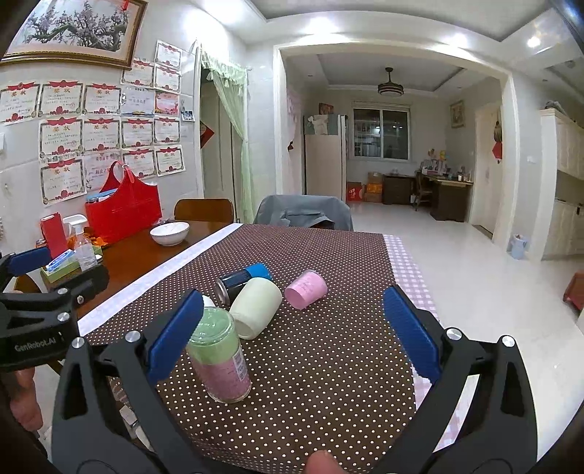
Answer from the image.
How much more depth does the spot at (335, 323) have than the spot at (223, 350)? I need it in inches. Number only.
7.6

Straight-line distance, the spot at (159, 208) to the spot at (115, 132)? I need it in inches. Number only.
21.1

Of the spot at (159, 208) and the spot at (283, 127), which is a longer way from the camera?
spot at (283, 127)

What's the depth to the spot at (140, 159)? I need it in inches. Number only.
44.2

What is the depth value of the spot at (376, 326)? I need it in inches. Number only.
14.9

